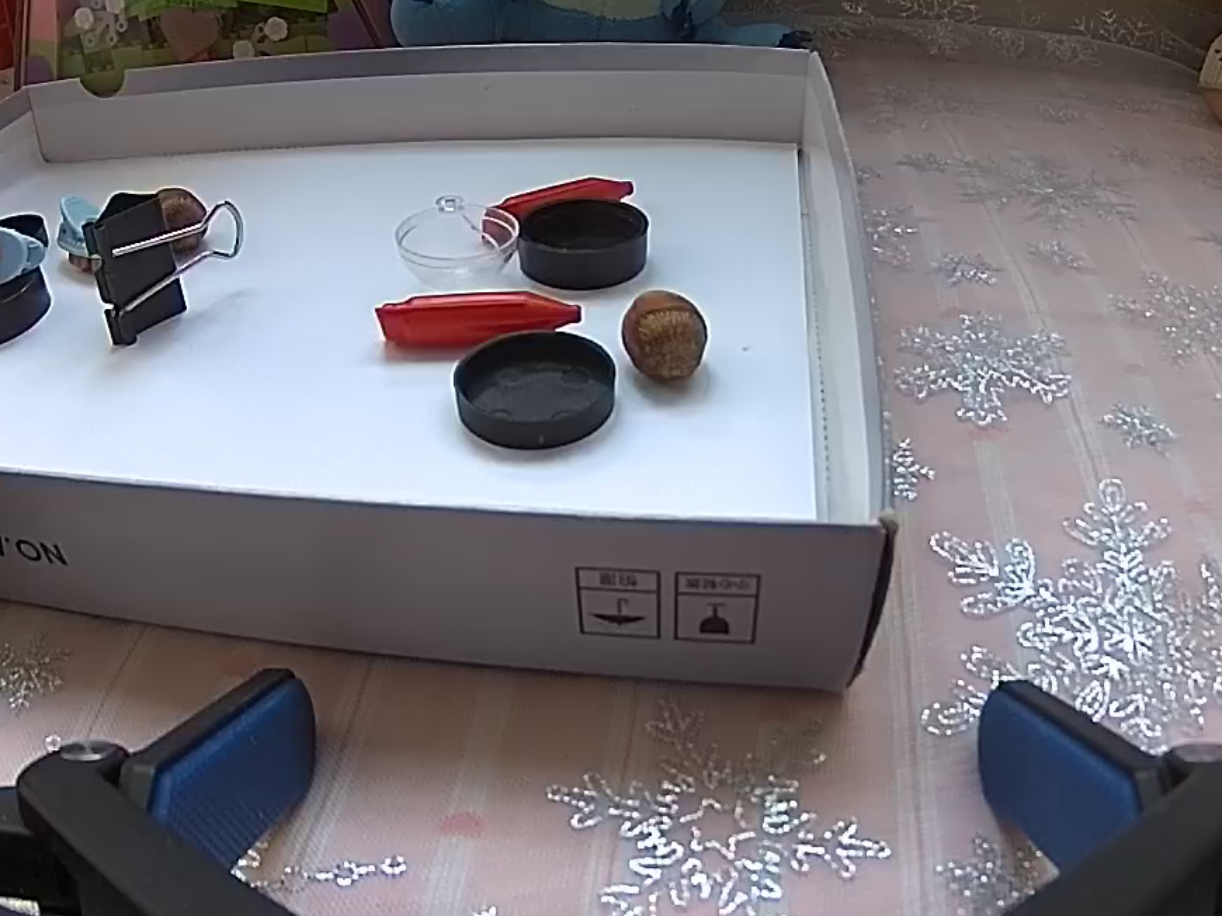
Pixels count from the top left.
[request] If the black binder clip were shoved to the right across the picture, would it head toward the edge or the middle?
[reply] the middle
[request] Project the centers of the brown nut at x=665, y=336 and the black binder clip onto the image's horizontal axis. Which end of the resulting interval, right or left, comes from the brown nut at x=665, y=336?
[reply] right
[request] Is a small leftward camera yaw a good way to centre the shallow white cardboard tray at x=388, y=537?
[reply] yes
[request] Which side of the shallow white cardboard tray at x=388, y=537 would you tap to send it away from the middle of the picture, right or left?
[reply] right
